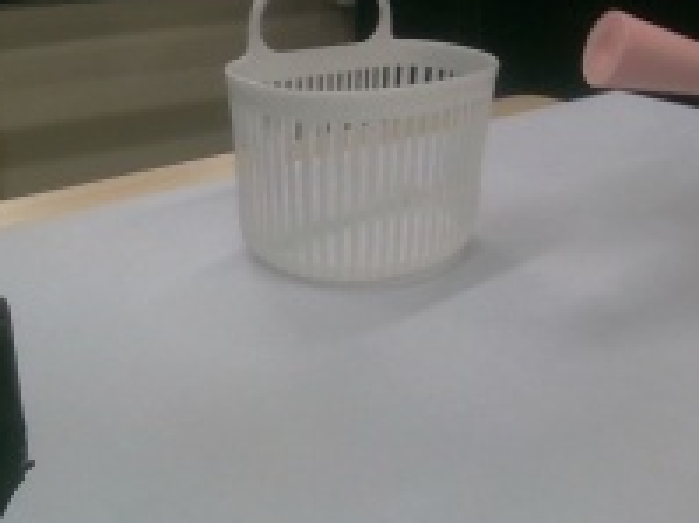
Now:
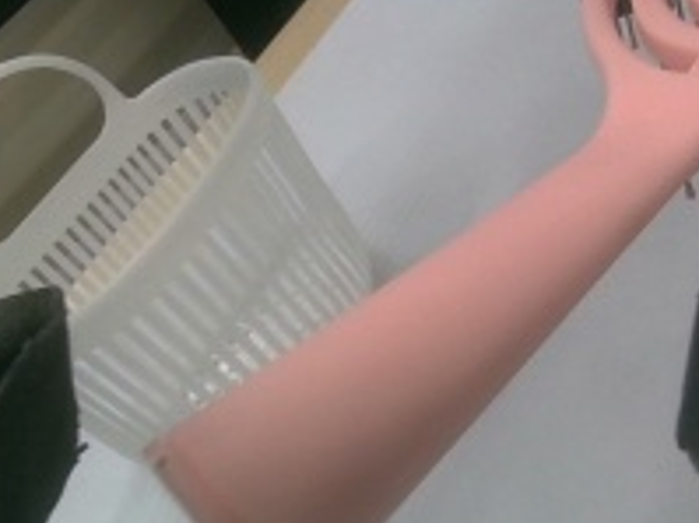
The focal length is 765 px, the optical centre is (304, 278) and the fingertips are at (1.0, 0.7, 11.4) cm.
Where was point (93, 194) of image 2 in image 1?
[335, 70]
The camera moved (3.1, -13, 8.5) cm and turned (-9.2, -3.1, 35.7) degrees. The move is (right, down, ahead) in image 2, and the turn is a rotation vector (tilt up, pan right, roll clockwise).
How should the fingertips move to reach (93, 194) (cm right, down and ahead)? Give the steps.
Match in image 1: (335, 70)
Lens distortion: small
With the camera's turn undone = (335, 70) rotated by (9.2, 3.1, -35.7) degrees = (204, -51)
Shift in y = -51 - 194 = -245 px
Pixels from centre = -51 - 278 = -329 px
Depth = (focal length * move down - pixels from centre * move ahead) / shift = (765 * (-13) - (-329) * 8.5) / (-245) = (-9945 - (-2796.5)) / (-245) = -7148.5 / (-245) = 29.2 cm
Right of the camera = (x - centre x) * depth / focal length = (93 - 304) * 29.2 / 765 = -8.1 cm
Down from the camera = (y - centre y) * depth / focal length = (194 - 278) * 29.2 / 765 = -3.2 cm
Offset = (right, down, depth) - fingertips = (-8.1, -3.2, 29.2) - (1.0, 0.7, 11.4) = (-9.1, -3.9, 17.8) cm
Between the fingers? no
